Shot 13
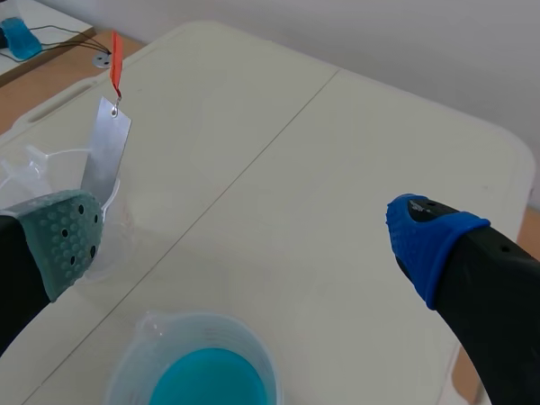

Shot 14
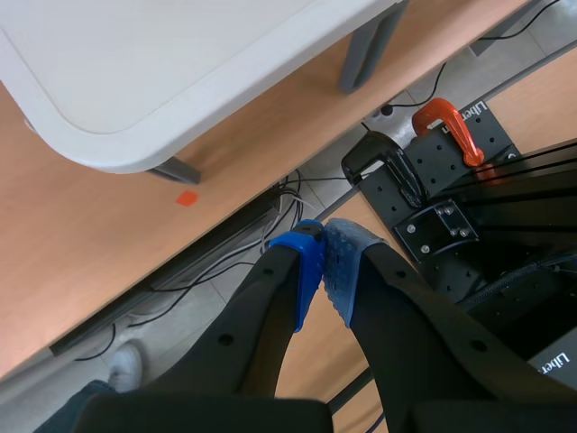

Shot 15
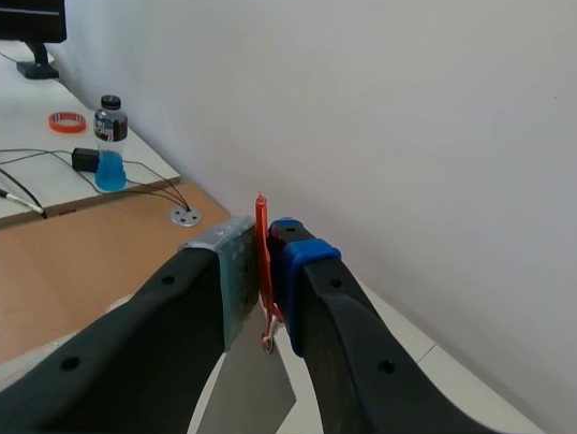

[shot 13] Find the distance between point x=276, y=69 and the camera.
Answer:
48.0cm
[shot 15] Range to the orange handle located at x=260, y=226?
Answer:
12.3cm
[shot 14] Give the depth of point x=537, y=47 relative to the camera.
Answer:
119.9cm
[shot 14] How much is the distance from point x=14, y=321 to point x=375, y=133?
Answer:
52.4cm
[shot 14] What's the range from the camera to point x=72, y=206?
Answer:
46.2cm
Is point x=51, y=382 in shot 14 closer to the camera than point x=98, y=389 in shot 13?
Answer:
no
